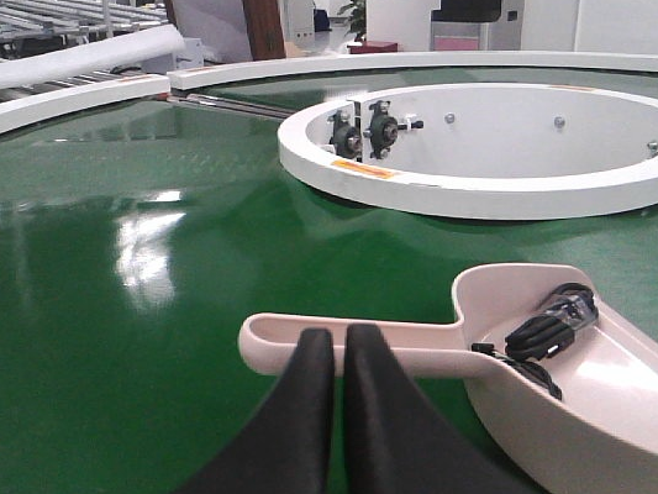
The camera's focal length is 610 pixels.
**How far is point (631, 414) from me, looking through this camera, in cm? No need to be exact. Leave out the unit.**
35

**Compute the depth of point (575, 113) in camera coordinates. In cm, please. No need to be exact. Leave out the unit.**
106

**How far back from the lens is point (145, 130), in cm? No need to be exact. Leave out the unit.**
103

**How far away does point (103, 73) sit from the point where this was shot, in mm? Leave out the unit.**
1650

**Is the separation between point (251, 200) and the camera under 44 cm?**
No.

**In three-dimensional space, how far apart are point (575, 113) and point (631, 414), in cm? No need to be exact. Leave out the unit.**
82

